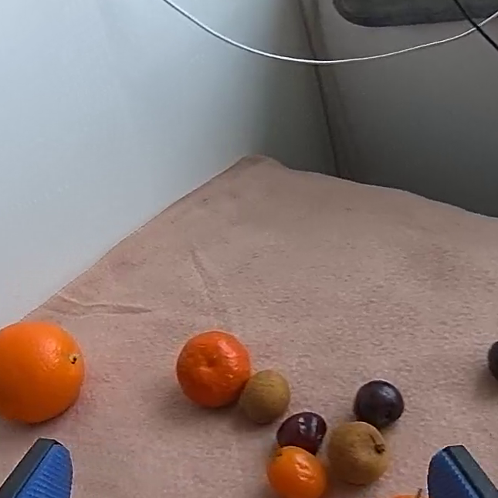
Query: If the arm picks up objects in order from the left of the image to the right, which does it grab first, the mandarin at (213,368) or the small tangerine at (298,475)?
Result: The mandarin.
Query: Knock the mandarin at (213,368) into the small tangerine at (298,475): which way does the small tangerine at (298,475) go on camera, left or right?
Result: Right.
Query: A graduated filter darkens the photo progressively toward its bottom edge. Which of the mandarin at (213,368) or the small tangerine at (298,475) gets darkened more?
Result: The small tangerine.
